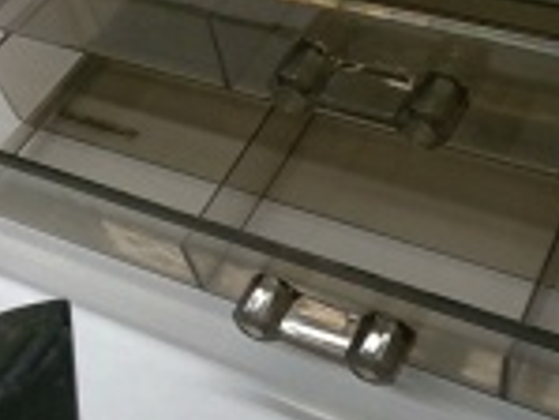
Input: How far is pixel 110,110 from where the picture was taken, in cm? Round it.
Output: around 23 cm
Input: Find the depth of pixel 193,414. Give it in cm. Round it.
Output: around 17 cm
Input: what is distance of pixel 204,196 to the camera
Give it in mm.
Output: around 208 mm
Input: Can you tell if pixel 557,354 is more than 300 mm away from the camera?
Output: no
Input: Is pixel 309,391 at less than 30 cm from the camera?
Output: yes
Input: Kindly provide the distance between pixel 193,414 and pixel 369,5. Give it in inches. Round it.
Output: around 4 in
